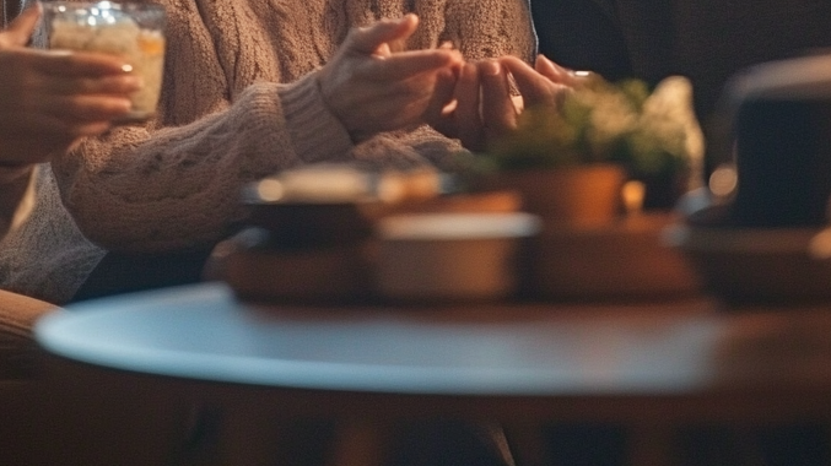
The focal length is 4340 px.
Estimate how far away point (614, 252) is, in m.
2.67
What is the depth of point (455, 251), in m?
2.67
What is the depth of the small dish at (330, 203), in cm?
271.6
